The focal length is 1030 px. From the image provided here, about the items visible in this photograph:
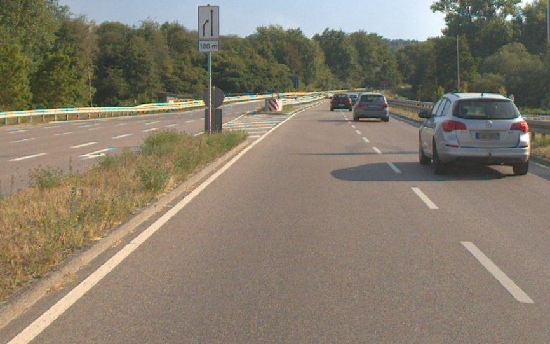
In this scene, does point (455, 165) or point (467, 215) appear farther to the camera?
point (455, 165)

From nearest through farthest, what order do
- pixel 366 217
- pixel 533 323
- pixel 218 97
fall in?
pixel 533 323
pixel 366 217
pixel 218 97

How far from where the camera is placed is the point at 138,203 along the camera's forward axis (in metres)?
12.7

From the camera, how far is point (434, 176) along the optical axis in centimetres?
1855

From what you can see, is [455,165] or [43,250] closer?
[43,250]

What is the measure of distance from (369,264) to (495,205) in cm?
515

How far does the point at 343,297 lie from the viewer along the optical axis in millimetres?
7854

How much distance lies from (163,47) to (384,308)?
22.0 m

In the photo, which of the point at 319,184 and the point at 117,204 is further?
the point at 319,184

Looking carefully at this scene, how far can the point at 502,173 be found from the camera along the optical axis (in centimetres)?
1924

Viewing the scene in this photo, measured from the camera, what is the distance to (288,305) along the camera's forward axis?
748 cm

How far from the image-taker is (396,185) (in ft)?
55.3

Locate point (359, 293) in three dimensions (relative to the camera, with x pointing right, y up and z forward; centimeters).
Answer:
(65, -88, 794)

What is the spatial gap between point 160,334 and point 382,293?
2034 millimetres

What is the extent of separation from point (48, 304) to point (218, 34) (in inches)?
856

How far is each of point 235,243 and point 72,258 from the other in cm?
195

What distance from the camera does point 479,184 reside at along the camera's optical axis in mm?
17132

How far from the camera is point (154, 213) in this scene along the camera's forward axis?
1270 cm

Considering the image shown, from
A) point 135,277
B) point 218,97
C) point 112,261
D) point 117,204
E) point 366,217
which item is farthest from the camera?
point 218,97

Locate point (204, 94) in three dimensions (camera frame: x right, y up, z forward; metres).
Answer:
(-2.02, 2.14, 29.89)

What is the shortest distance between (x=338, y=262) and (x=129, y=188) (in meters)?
5.24

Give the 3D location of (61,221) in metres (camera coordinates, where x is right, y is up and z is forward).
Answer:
(-2.13, -0.47, 10.57)

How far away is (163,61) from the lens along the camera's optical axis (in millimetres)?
28795
